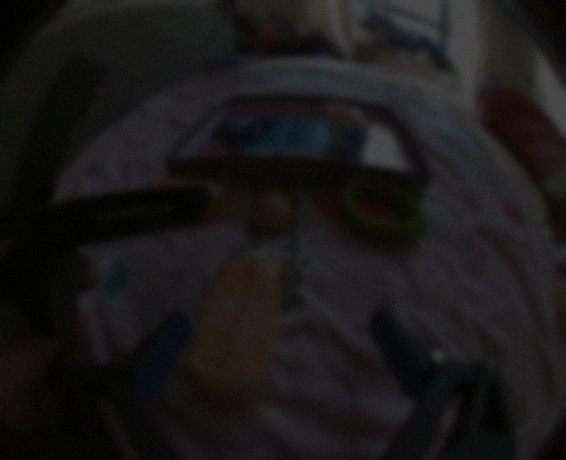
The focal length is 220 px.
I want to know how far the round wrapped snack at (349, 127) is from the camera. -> 216 mm
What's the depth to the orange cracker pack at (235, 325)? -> 105 mm
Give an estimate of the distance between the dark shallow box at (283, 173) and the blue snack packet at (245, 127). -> 107 mm
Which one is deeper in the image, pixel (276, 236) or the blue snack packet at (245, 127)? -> the blue snack packet at (245, 127)
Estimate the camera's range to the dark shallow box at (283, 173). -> 211 mm
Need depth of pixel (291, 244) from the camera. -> 172 mm
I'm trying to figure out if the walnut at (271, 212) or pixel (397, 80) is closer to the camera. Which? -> the walnut at (271, 212)
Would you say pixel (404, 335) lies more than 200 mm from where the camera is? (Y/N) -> N
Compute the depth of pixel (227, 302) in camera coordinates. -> 115 mm
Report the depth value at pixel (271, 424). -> 88 mm
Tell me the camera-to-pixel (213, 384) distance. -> 86 mm
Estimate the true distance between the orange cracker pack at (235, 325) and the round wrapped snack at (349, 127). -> 234 mm
